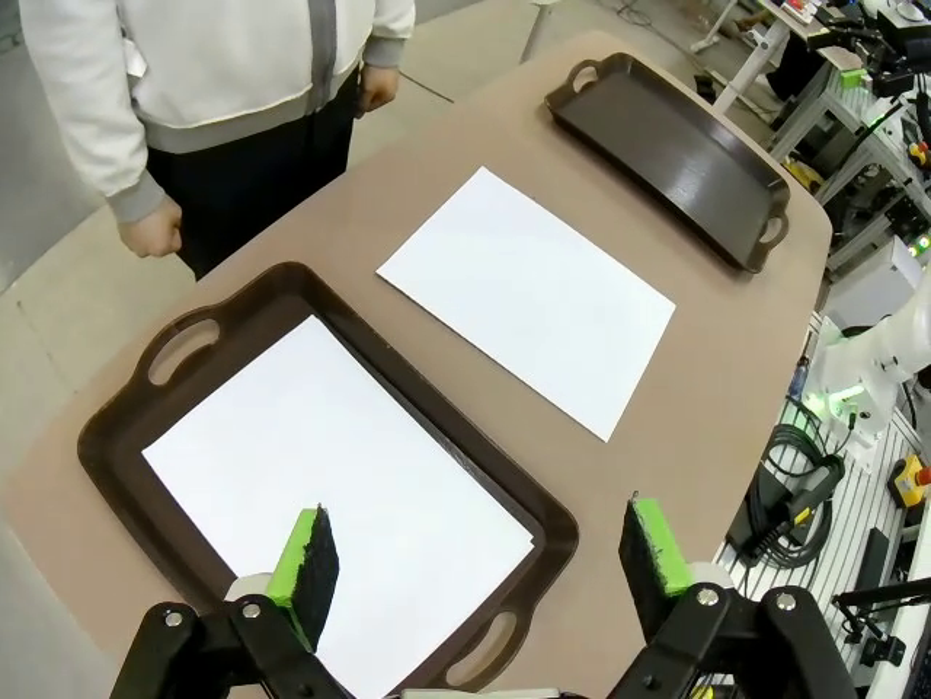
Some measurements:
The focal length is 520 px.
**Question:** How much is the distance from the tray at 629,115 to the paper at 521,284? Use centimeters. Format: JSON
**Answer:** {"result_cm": 41.2}

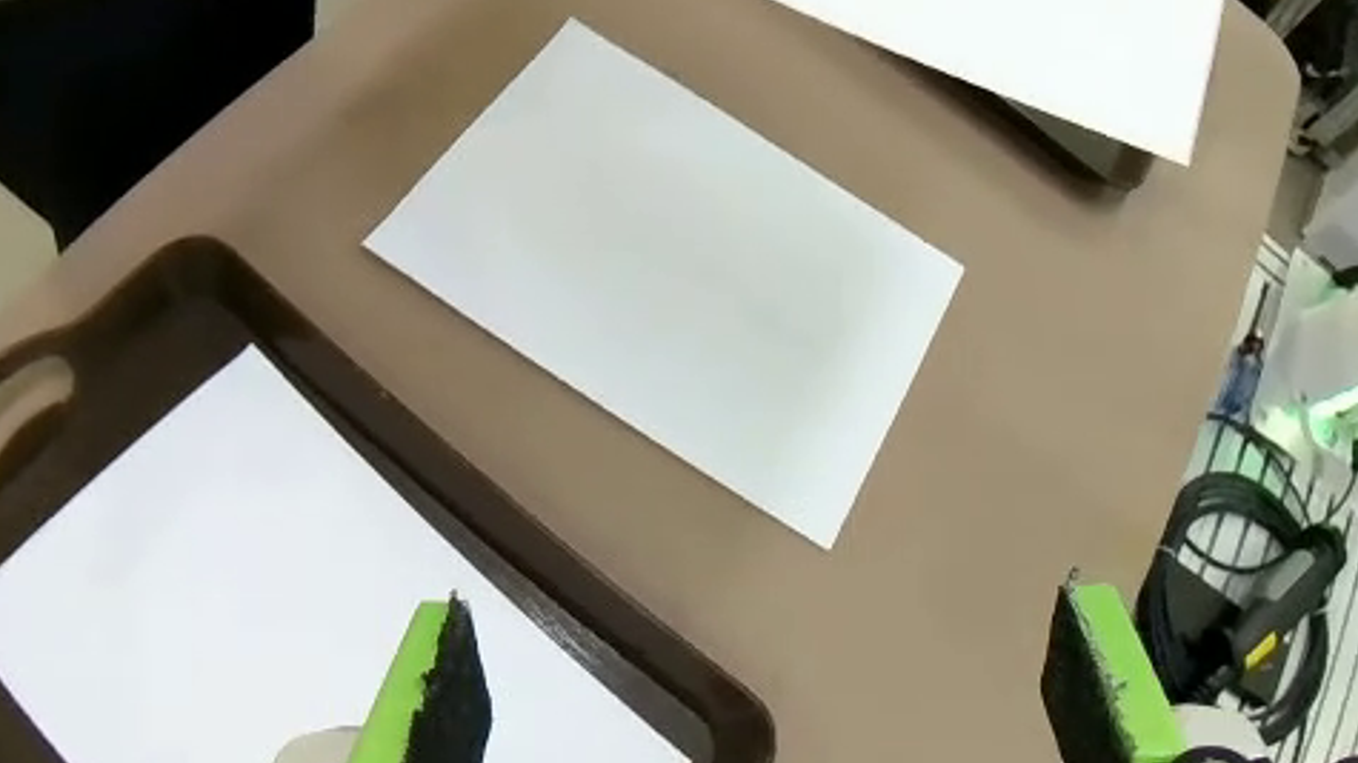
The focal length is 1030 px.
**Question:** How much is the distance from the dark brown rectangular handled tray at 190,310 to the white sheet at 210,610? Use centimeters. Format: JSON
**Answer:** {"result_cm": 15.5}

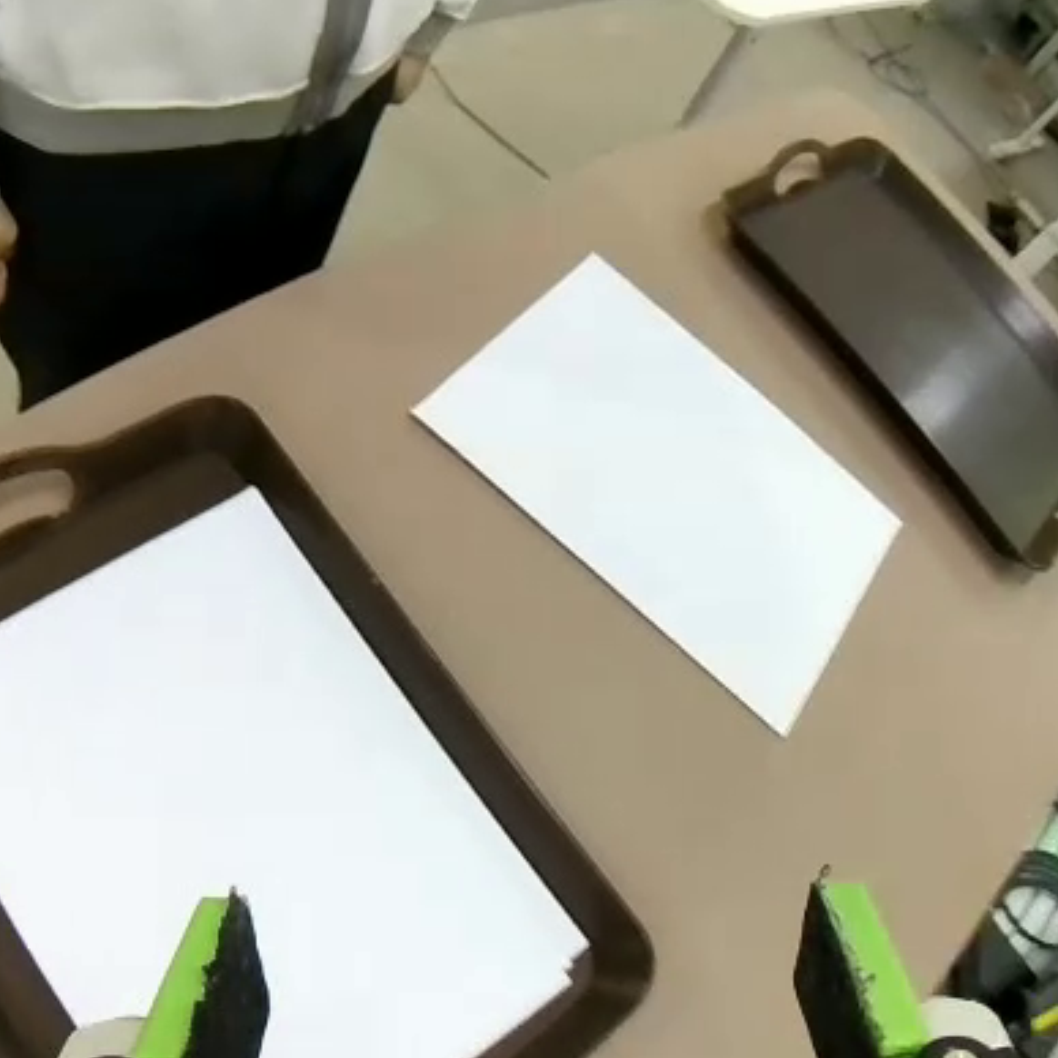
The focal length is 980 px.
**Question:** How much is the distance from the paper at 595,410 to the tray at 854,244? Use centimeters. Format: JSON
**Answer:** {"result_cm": 36.8}

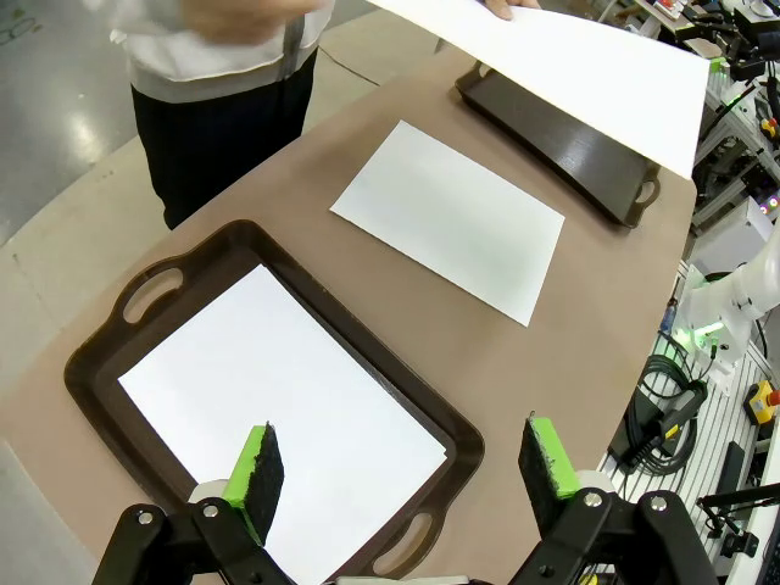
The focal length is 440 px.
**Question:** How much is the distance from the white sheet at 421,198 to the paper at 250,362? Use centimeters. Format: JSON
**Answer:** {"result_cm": 31.8}

